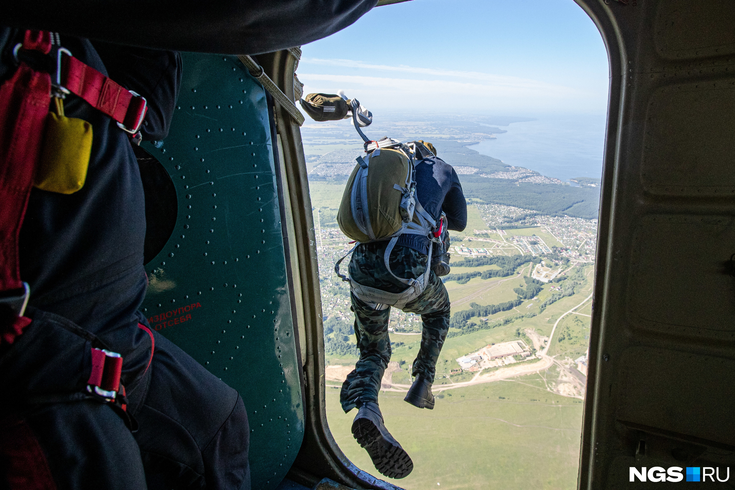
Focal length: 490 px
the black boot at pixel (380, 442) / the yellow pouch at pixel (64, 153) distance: 1.59 m
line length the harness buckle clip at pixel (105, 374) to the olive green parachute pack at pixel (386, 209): 1.25 m
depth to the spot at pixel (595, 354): 1.61 m
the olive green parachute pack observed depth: 1.82 m
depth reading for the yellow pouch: 0.63 m
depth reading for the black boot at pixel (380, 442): 1.88 m
